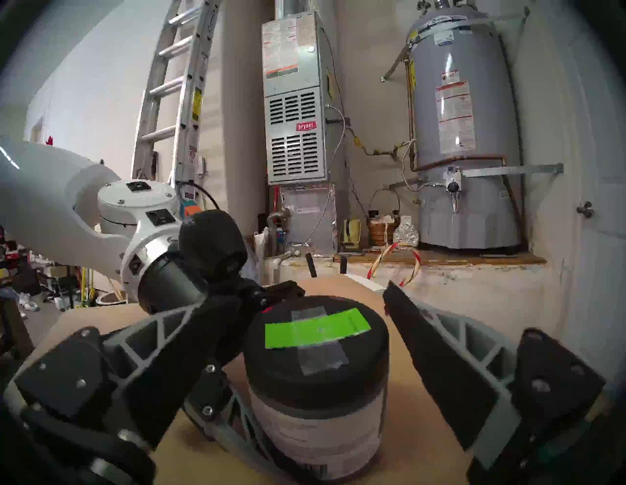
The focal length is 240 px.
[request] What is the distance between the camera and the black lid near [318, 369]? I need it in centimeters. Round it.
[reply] 9 cm.
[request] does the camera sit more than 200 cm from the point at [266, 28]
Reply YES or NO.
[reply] NO
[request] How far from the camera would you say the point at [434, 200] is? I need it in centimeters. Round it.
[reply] The camera is 132 cm from the point at [434, 200].
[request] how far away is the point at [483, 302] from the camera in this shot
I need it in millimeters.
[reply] Looks like 1090 mm.
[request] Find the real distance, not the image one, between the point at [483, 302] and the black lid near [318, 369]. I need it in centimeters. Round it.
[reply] About 136 cm, straight-line.
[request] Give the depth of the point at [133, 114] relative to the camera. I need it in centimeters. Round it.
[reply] 165 cm from the camera.
